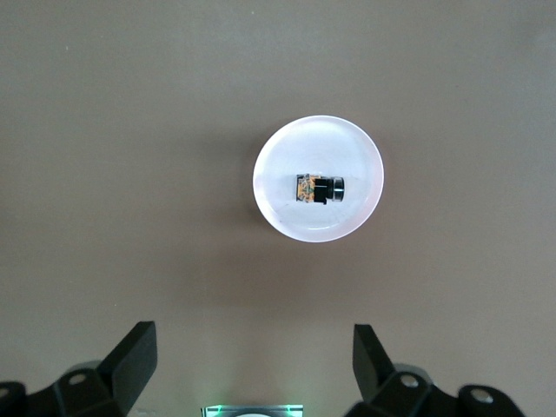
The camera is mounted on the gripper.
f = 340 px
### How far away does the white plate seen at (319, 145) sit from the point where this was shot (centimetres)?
around 46.4 centimeters

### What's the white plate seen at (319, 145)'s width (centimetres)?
around 18.3 centimeters

